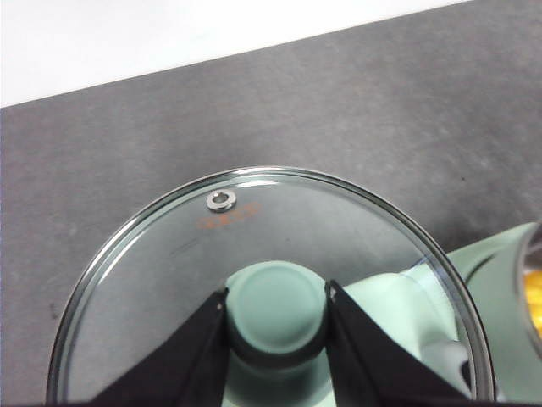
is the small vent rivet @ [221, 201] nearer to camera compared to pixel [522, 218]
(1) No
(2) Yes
(2) Yes
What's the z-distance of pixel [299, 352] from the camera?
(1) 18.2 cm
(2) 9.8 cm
(2) 9.8 cm
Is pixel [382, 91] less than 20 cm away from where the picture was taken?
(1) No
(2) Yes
(1) No
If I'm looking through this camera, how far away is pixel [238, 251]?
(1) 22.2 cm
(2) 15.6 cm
(2) 15.6 cm
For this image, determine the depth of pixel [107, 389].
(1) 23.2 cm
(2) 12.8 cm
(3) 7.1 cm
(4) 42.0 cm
(3) 7.1 cm
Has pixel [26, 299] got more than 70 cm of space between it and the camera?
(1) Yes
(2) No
(2) No
